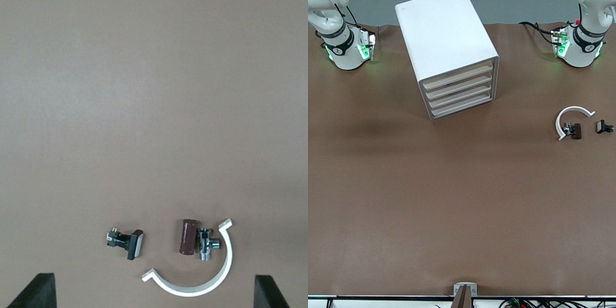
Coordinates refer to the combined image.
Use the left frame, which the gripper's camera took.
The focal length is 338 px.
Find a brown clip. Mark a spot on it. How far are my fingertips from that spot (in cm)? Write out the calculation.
Where the fingertips would meet: pixel (154, 293), depth ≈ 16.4 cm
Brown clip: pixel (186, 236), depth ≈ 62.1 cm
Forward = object depth - fingertip depth = 62.1 - 16.4 = 45.7 cm
Right of the fingertips ≈ 3.0 cm
Down from the fingertips ≈ 6.6 cm
Straight-line distance = sqrt(forward^2 + right^2 + down^2) = sqrt(45.7^2 + 3.0^2 + 6.6^2) = 46.3 cm
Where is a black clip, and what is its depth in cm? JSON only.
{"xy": [128, 244], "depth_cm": 62.3}
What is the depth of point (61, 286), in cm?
65.6
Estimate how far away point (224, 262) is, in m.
0.641
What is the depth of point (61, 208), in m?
0.639
